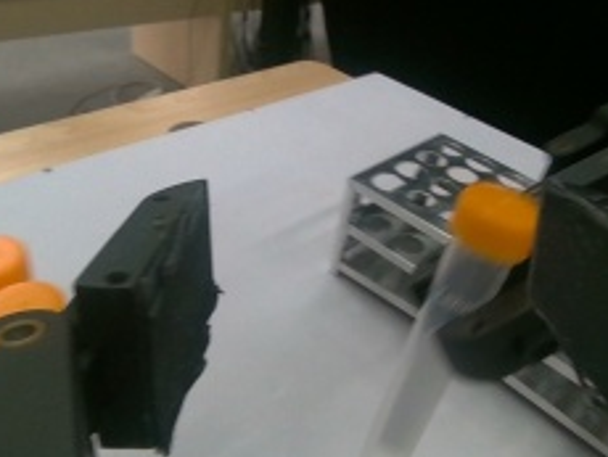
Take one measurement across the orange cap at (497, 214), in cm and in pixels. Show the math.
True size ≈ 1.8 cm
Endpoints: (484, 255), (506, 187)
Size in pixels = sqrt((506 - 484)^2 + (255 - 187)^2) = 71 px
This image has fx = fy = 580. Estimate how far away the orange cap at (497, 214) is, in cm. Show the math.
Depth = focal length * true size / size in pixels = 580 * 1.8 / 71 = 14.7 cm
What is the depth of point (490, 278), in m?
0.14
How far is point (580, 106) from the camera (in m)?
1.11
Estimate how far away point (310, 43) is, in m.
1.65
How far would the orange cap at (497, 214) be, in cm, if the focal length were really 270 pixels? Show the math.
Depth = focal length * true size / size in pixels = 270 * 1.8 / 71 = 6.8 cm
